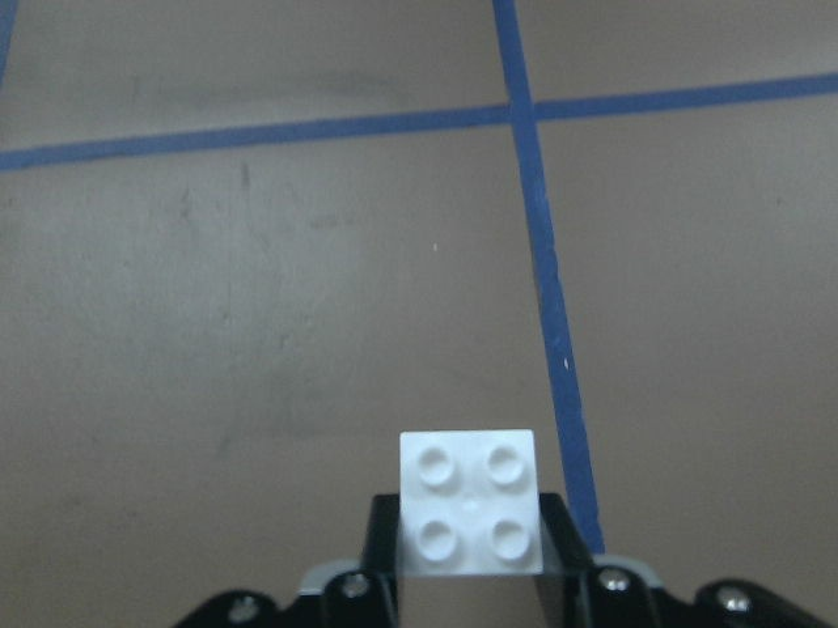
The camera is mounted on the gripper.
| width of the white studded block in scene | 0.031 metres |
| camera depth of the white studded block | 0.140 metres |
